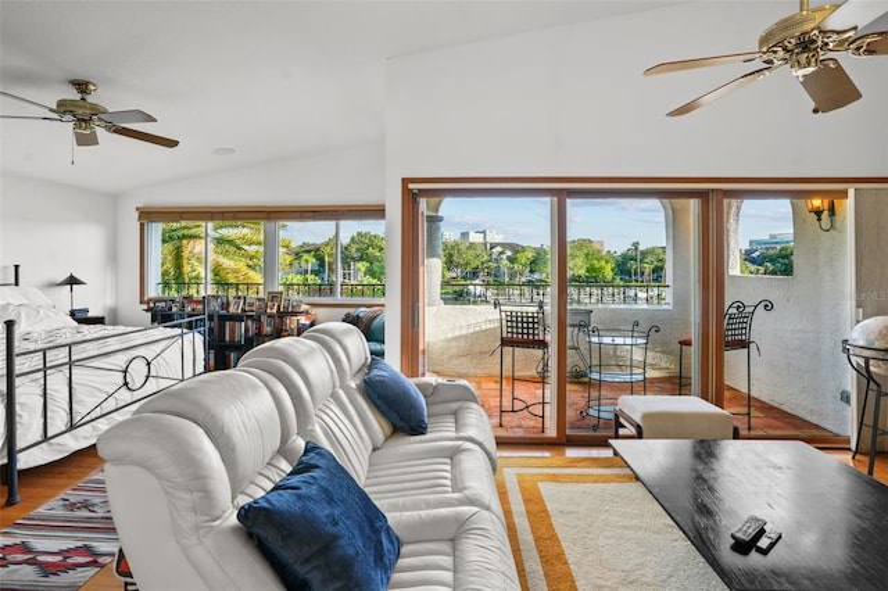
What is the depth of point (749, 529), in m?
1.80
